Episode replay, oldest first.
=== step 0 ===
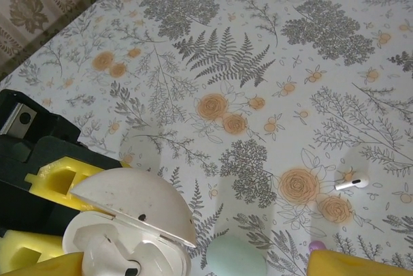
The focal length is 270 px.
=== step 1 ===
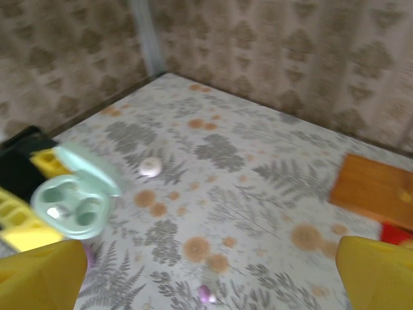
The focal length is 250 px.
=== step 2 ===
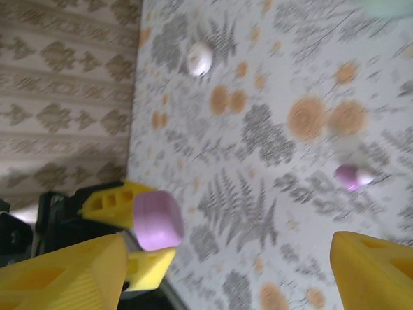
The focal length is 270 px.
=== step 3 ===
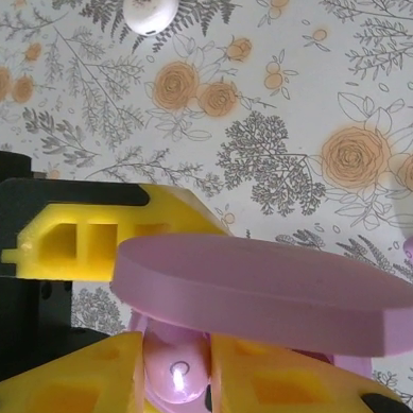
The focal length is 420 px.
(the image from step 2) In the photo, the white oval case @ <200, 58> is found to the left of the gripper.
